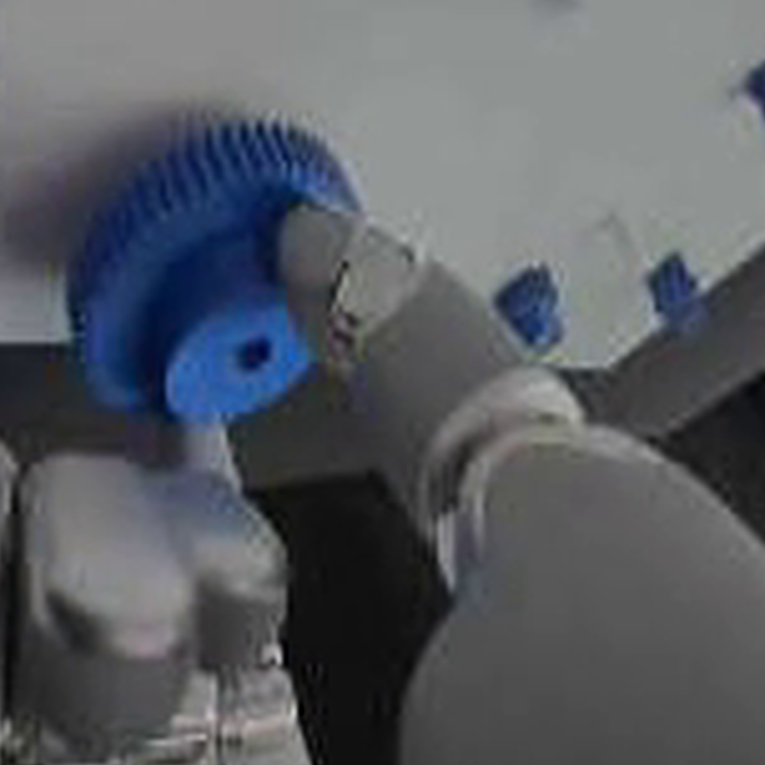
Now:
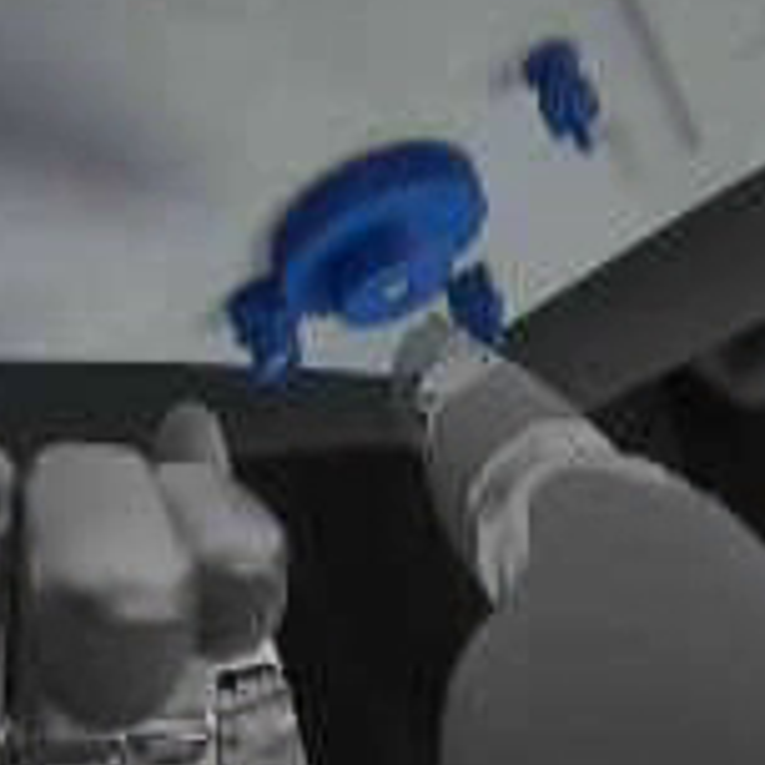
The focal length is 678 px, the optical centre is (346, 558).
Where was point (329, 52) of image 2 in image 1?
[632, 75]
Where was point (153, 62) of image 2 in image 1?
[525, 77]
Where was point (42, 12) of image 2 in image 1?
[474, 27]
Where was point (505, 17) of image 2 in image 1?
[735, 49]
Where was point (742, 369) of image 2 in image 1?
out of view
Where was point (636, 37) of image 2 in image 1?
out of view
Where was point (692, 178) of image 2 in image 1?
out of view
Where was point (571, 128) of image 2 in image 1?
out of view
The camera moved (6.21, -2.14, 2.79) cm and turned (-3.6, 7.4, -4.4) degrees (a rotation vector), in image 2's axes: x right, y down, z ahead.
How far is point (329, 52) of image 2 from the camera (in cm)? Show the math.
Match in image 1: (632, 75)
Lens distortion: too large to triangulate
Estimated depth: about 11.6 cm
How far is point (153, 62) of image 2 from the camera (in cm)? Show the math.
Match in image 1: (525, 77)
Lens distortion: too large to triangulate
Estimated depth: about 10.2 cm
